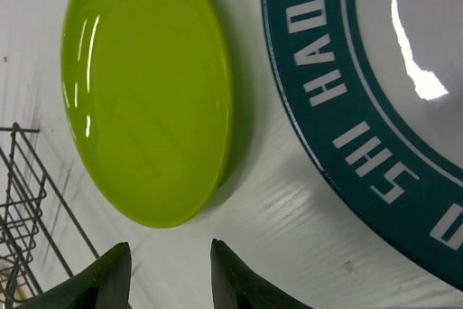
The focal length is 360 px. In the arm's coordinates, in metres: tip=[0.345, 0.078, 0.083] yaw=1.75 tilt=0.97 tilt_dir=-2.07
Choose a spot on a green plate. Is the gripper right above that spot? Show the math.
Green plate: pixel (150, 94)
Where the gripper would land: (249, 219)
Error right in the picture ≈ -0.070 m
Error up in the picture ≈ 0.061 m
Picture right, in the arm's axes = (cos(yaw), sin(yaw)) = (cos(1.75), sin(1.75)) = (-0.178, 0.984)
Picture up, in the arm's axes = (-sin(yaw), cos(yaw)) = (-0.984, -0.178)
Move = error right * picture right + error up * picture up = -0.070 * (-0.178, 0.984) + 0.061 * (-0.984, -0.178) = (-0.048, -0.080) m
Goal = tip + move = (0.345, 0.078) + (-0.048, -0.080) = (0.297, -0.002) m
Length of the move = sqrt((-0.048)^2 + (-0.080)^2) = 0.093 m
Lined up (within 0.02 m)? 0.093 >= 0.02, so no
